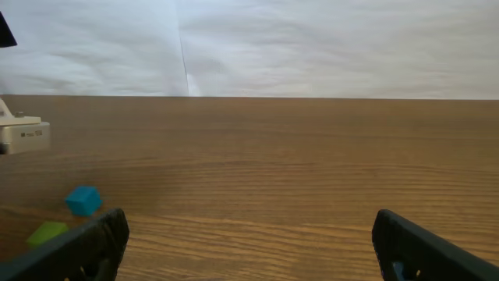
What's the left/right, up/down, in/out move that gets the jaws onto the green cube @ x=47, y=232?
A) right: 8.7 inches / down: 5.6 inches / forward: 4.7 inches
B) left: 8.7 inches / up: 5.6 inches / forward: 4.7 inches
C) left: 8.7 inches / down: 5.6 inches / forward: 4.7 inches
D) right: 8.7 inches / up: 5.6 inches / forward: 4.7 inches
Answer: C) left: 8.7 inches / down: 5.6 inches / forward: 4.7 inches
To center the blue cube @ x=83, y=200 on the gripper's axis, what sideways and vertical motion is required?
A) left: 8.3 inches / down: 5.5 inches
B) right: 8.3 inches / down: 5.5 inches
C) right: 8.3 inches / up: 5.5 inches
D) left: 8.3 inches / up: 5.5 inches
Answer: A) left: 8.3 inches / down: 5.5 inches
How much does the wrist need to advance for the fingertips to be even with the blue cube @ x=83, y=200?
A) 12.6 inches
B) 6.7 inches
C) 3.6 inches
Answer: B) 6.7 inches
